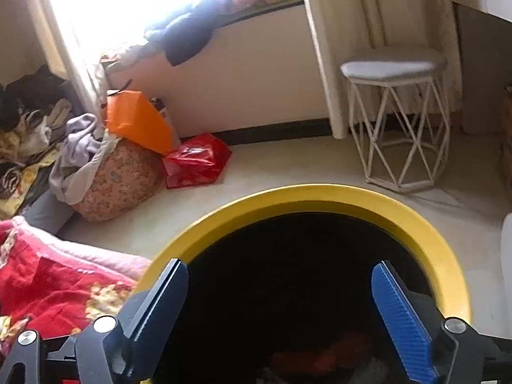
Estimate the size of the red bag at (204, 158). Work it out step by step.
True size ≈ 35.6 cm
Opposite edges: (163, 166), (230, 154)
Apparent size = √((230 − 163)² + (166 − 154)²) = 68 px
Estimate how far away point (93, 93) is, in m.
1.482
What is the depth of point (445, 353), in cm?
6.4
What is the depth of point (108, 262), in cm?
32.2
